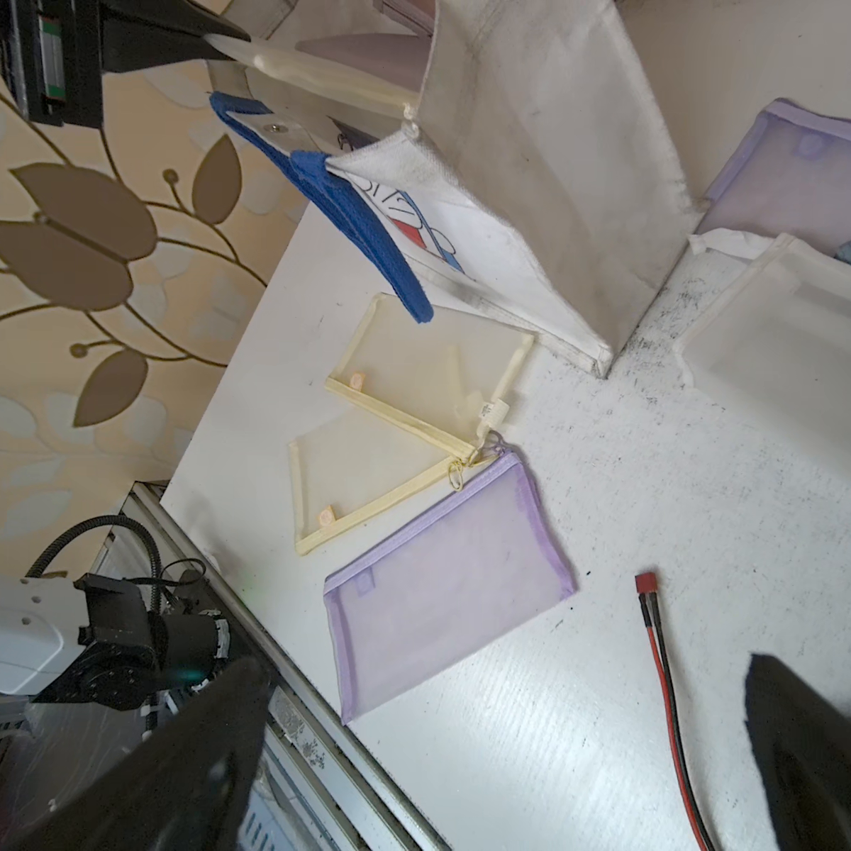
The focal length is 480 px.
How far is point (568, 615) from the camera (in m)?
0.340
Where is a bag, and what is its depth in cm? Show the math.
Location: (466, 571)
Endpoints: (397, 532), (469, 654)
Size in the image = √((469 − 397)² + (654 − 532)²) = 142 px
Real size ≈ 11.5 cm
Distance from the camera = focal length × real size / size in the image = 480 × 11.5 / 142 = 38.9 cm
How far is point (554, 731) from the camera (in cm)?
32.3
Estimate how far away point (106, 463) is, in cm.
68.2
